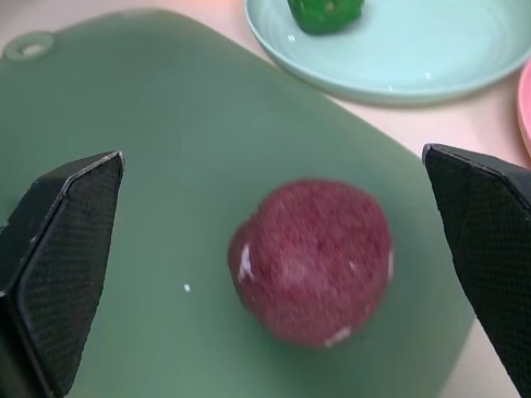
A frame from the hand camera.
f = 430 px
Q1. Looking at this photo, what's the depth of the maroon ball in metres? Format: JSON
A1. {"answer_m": 0.142}

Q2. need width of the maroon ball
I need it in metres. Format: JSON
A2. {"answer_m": 0.059}

